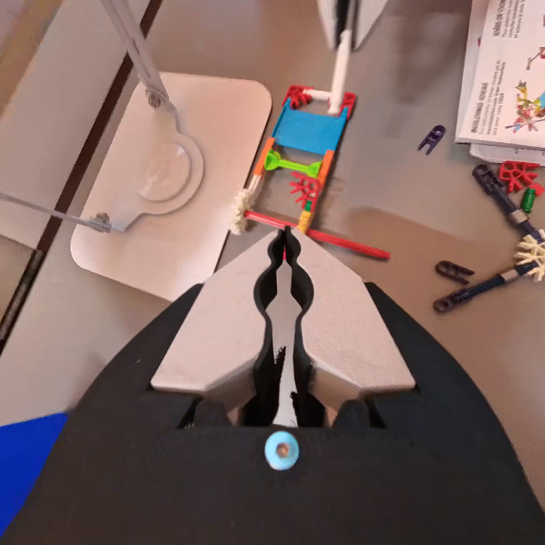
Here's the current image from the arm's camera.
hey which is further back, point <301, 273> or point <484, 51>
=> point <484, 51>
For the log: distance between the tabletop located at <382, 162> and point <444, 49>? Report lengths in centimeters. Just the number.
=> 11.4
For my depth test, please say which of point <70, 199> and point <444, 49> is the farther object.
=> point <70, 199>
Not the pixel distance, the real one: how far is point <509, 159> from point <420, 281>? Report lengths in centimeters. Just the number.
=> 11.1
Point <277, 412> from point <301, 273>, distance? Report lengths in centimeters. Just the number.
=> 15.8
